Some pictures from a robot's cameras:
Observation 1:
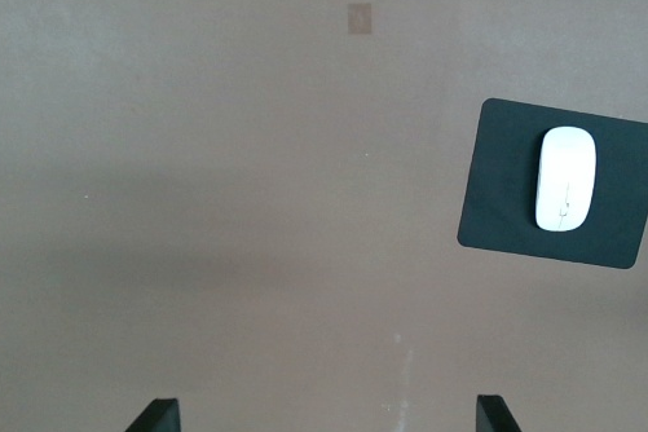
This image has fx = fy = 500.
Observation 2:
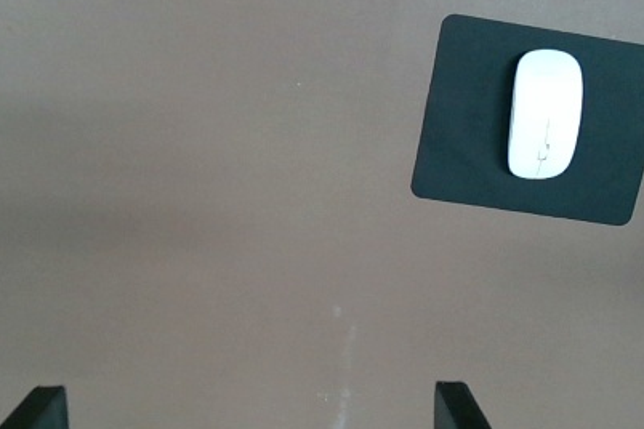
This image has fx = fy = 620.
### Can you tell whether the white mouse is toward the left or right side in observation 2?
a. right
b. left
a

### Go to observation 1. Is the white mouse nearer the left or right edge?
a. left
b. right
b

